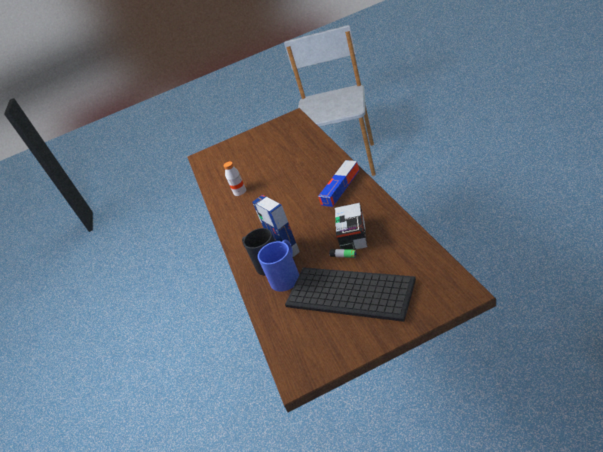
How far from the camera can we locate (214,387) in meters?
2.291

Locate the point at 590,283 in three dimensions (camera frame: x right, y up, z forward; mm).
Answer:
(1262, -252, 2157)

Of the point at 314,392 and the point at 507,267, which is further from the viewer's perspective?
the point at 507,267

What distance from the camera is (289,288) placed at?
4.217 ft

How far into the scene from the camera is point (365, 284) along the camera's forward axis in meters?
1.203

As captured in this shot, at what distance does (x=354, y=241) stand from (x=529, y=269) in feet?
4.478

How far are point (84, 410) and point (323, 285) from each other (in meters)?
1.773

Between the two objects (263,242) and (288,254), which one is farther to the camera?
(263,242)

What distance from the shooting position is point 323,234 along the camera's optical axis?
1.418m

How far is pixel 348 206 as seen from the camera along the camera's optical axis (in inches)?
54.44

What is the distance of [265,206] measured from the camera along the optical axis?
4.255 feet

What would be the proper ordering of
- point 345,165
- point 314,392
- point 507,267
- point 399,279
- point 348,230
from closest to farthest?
point 314,392 < point 399,279 < point 348,230 < point 345,165 < point 507,267

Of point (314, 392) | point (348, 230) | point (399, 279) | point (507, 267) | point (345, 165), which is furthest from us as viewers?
point (507, 267)

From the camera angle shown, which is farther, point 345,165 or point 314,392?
point 345,165

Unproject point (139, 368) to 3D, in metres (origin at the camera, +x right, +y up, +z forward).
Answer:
(-0.821, -0.725, 2.509)

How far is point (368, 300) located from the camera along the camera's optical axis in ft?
3.809

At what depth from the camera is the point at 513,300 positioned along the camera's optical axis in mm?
2199

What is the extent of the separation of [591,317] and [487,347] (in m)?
0.439

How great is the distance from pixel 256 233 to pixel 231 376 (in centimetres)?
119.5

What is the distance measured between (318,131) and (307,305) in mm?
887

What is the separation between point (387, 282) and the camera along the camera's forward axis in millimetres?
1189

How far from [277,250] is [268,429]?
1.085m

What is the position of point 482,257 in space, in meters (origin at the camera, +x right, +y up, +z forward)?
(0.893, -0.155, 2.443)
